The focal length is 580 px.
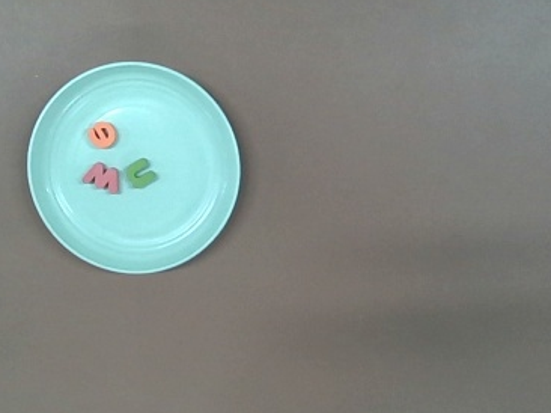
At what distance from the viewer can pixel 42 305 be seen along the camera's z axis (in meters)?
0.575

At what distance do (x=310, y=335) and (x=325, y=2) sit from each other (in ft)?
1.080

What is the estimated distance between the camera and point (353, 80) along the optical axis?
57.2 centimetres

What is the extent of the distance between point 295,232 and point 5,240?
29.2cm

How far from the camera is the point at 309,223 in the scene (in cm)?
59.1

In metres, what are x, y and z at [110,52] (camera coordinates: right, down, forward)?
(-0.156, -0.146, 0.542)

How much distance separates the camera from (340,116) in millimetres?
577

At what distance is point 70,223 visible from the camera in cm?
55.0

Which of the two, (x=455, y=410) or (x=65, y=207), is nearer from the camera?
(x=65, y=207)

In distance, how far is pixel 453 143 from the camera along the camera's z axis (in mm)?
593

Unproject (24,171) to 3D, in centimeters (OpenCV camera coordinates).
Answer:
(-24.6, -3.5, 55.1)

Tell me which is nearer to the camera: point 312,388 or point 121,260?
point 121,260

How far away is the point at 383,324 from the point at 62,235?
338 mm

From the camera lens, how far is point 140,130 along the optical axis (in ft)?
1.808

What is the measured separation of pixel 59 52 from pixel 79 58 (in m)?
0.019

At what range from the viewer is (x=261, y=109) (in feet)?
1.859

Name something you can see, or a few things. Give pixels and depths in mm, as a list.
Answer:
- green plate (185, 225): 569 mm
